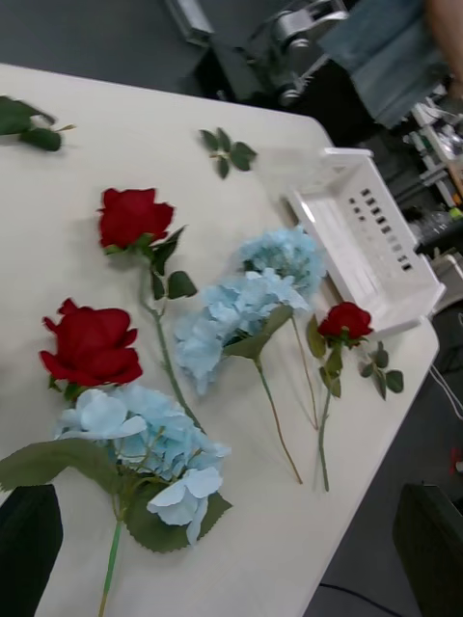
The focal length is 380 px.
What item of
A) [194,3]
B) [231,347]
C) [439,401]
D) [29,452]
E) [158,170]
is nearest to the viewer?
[29,452]

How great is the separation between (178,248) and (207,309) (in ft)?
0.414

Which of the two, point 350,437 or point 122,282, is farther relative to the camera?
point 350,437

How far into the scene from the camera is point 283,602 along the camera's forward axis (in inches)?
16.31

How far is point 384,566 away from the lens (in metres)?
1.674

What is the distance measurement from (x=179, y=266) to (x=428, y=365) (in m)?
0.727

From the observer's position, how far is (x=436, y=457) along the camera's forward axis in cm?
234.2

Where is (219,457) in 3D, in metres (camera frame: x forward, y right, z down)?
(0.341, -0.009, 0.135)

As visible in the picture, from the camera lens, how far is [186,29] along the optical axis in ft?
7.358

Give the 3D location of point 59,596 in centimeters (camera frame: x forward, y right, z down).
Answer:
(28.9, -13.1, 22.3)

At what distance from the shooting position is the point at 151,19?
211.3 centimetres

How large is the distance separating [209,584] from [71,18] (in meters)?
2.179

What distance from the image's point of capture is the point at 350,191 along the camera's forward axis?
0.898m

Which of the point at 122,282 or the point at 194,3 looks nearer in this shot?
the point at 122,282

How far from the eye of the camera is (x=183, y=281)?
0.421 meters

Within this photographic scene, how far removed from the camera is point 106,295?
41.5cm

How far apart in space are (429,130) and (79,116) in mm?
2504

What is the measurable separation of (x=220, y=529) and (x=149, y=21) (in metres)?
2.549

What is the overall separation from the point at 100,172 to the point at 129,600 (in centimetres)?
45.7

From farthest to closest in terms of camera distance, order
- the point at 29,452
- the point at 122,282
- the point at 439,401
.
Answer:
the point at 439,401
the point at 122,282
the point at 29,452

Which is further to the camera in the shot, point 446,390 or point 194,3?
point 446,390

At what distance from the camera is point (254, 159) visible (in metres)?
0.744

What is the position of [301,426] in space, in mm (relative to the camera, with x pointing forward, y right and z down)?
(540, 103, 169)
